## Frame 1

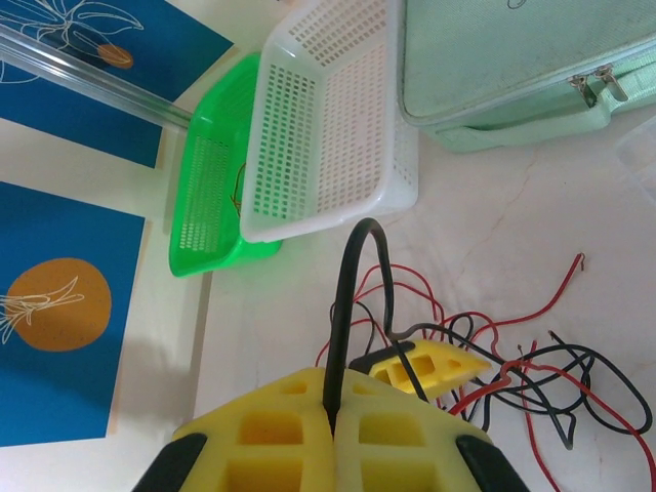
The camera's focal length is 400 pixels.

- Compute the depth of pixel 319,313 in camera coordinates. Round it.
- 56 cm.
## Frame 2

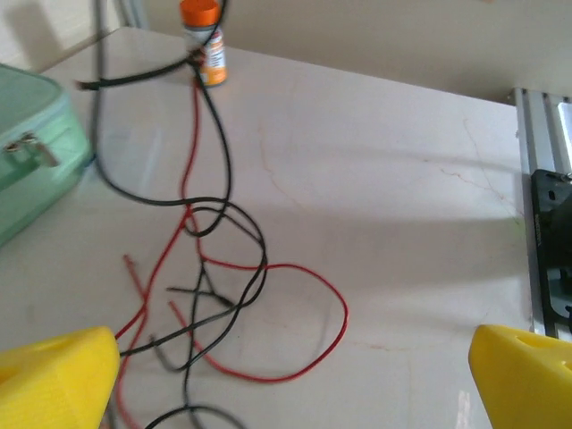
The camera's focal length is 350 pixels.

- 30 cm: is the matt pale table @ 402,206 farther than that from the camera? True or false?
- true
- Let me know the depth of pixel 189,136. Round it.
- Estimated at 45 cm.
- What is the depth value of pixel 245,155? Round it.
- Maybe 43 cm.
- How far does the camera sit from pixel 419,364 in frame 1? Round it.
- Approximately 21 cm.
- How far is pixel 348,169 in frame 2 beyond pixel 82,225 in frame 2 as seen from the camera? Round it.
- About 7 cm.
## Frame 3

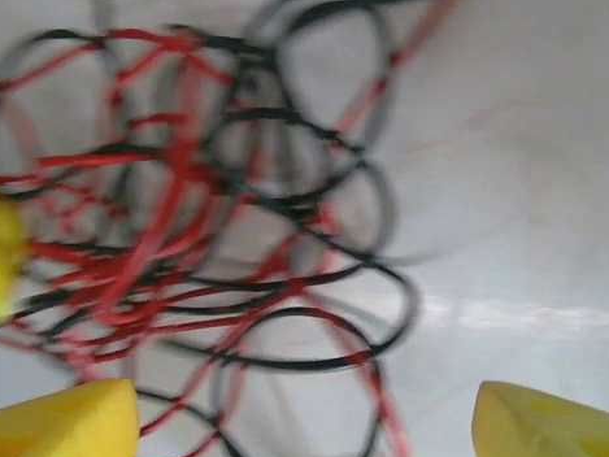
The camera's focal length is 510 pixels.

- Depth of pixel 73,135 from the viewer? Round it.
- About 22 cm.
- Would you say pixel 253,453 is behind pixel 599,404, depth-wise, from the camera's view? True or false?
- true
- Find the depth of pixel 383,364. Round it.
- Pixel 383,364 sits about 19 cm away.
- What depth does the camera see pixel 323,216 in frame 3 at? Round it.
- Estimated at 18 cm.
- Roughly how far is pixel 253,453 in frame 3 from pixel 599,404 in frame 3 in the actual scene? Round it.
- About 14 cm.
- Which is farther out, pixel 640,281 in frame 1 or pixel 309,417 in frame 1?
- Farther: pixel 640,281 in frame 1
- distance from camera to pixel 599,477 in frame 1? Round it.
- 30 cm from the camera.
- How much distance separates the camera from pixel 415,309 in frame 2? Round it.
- 30 cm or so.
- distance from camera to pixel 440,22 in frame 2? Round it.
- About 53 cm from the camera.
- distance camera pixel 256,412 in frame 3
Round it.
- 22 cm or so.
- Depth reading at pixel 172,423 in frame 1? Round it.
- Pixel 172,423 in frame 1 sits about 80 cm away.
